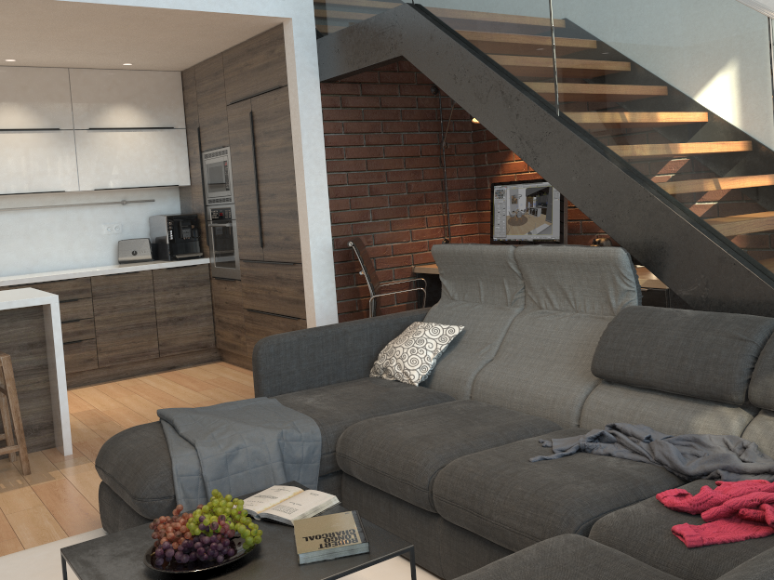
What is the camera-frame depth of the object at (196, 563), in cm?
214.7
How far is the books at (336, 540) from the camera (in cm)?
217.9
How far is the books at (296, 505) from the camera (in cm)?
244.7
